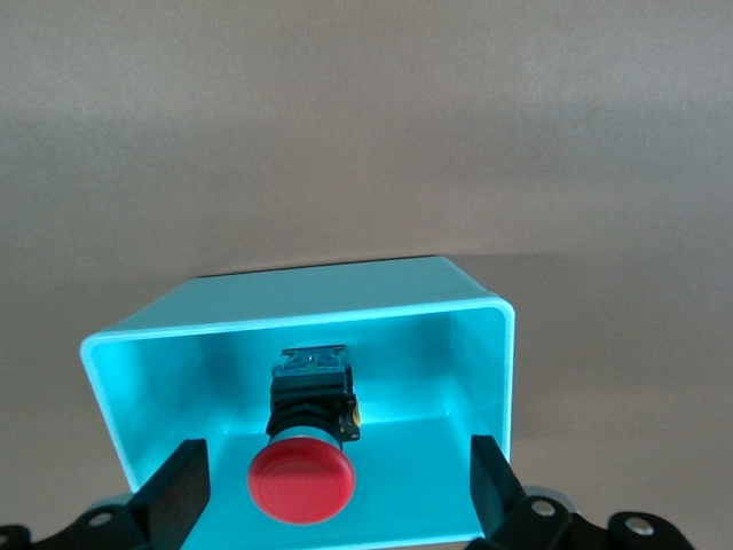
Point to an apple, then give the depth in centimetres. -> No apple in view
The cyan bin seen at (494, 345) is less than 39 cm from camera, true? (yes/no) -> Yes
For this image, determine the depth of the surface at (228, 328). I need it in centimetres. Just the number. -> 14.8
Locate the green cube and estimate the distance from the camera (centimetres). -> No green cube in this image
Determine whether the surface at (408, 124) or the red button is closer to the camera. -> red button
